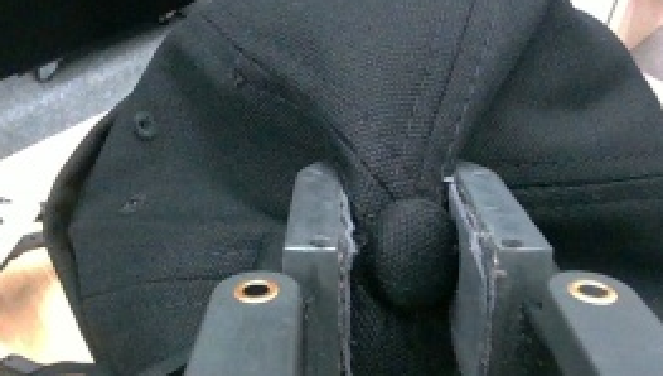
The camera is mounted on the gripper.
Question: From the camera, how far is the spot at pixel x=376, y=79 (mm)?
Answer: Estimated at 111 mm.

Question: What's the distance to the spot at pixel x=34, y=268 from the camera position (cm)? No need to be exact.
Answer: I'd estimate 48 cm.

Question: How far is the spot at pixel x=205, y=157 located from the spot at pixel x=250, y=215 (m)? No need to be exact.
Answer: About 0.02 m apart.

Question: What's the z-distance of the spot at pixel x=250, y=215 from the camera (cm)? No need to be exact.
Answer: Looks like 13 cm.

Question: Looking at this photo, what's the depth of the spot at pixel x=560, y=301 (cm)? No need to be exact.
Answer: Maybe 7 cm.

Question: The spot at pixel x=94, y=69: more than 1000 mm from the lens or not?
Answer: Yes.

